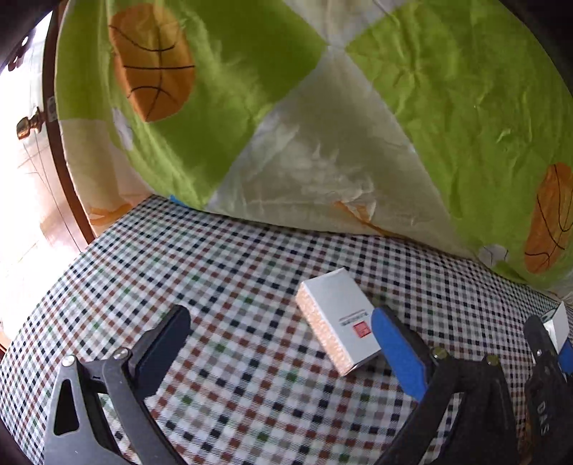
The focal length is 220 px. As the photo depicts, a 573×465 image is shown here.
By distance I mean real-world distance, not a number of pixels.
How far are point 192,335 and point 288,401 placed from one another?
85 millimetres

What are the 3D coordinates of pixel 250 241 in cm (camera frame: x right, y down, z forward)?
(-3.1, -0.3, 23.1)

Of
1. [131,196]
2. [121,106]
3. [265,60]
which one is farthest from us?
[131,196]

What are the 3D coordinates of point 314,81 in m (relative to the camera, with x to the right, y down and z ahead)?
(0.029, -0.139, 0.147)

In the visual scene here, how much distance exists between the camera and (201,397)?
0.11 m

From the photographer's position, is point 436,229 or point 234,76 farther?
point 436,229

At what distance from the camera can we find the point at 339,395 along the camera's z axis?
0.12 metres

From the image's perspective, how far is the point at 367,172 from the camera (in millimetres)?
187

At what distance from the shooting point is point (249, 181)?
0.21 metres

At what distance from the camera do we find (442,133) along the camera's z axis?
128 mm

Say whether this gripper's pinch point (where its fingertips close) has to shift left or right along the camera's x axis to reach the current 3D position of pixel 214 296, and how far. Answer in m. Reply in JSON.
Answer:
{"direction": "left", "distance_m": 0.055}

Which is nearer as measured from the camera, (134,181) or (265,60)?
(265,60)

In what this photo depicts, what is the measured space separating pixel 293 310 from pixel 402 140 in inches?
6.94

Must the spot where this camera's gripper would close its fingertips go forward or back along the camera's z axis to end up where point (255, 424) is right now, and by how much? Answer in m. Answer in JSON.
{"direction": "back", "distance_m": 0.028}

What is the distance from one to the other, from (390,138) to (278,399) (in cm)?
22.4

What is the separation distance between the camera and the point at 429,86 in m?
0.11

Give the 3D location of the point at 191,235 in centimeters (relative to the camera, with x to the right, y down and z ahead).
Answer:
(-9.9, -1.0, 23.3)

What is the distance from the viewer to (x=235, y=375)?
12.8cm

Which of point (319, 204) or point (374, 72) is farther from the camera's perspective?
point (319, 204)

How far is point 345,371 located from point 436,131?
19.9cm

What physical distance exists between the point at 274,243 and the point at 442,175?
7.31 inches

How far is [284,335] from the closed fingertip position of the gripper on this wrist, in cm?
4.1

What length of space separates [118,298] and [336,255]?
0.727 feet

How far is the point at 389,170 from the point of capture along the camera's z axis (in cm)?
18.1

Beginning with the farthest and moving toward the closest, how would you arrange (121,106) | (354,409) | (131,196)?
(131,196), (121,106), (354,409)

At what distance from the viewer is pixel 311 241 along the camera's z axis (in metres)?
0.24

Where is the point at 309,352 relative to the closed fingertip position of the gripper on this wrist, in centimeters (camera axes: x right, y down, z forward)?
(2.2, 4.4, 1.5)
